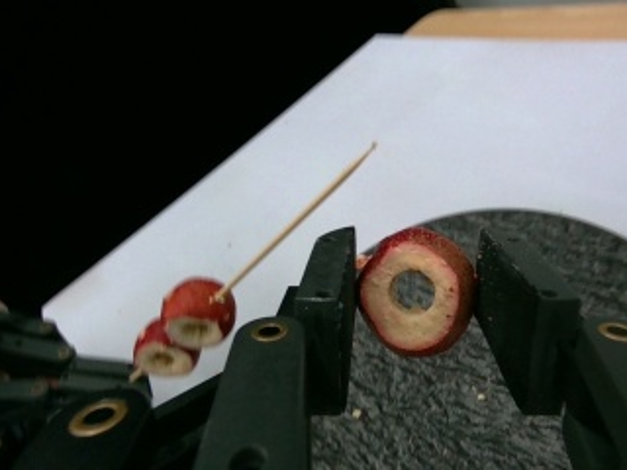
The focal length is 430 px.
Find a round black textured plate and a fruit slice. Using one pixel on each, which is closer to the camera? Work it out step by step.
Round black textured plate: at (434, 416), depth ≈ 19.3 cm
Fruit slice: at (418, 329), depth ≈ 8.5 cm
Depths: 8.5 < 19.3
Closer to the camera: fruit slice
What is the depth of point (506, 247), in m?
0.09
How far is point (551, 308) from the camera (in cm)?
6.9
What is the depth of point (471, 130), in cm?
34.1
